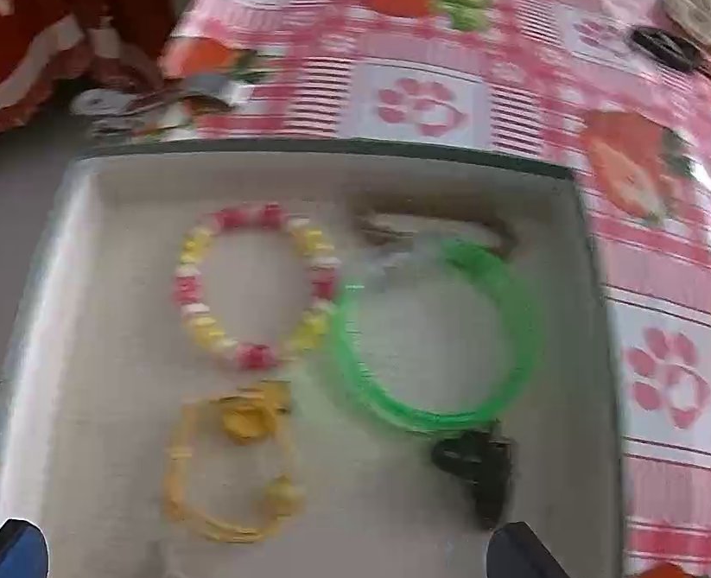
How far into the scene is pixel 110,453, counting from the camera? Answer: 0.174 m
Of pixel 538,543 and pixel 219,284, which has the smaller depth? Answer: Pixel 538,543
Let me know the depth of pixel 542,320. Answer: 0.208 m
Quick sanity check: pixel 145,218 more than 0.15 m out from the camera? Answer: Yes
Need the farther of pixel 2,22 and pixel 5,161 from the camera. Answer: Pixel 5,161
